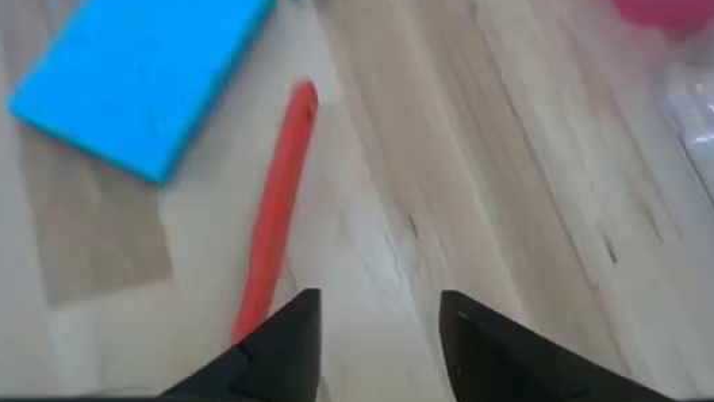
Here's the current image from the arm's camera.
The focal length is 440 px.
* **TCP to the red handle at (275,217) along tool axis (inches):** 2.9
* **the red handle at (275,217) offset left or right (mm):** 38 to the left
